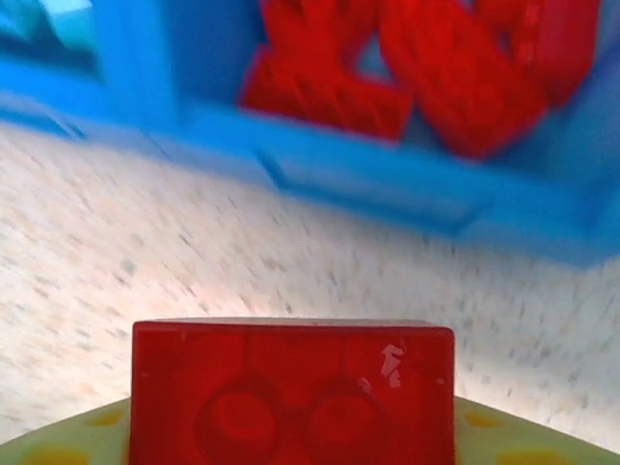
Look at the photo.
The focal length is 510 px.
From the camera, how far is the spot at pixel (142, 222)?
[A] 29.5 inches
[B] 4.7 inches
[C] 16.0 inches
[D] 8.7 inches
[D]
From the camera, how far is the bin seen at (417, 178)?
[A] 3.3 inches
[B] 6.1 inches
[B]
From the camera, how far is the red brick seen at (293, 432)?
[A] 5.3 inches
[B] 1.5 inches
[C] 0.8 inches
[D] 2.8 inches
[D]
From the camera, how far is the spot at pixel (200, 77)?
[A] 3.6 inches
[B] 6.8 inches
[B]
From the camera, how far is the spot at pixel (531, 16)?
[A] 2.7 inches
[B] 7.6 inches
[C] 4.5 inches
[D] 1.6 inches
[B]
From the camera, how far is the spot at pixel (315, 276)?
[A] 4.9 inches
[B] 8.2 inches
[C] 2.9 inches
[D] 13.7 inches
[B]
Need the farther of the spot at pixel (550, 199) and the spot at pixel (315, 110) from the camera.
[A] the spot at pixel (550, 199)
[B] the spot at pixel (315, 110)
[B]
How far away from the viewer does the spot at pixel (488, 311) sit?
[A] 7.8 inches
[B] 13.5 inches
[A]
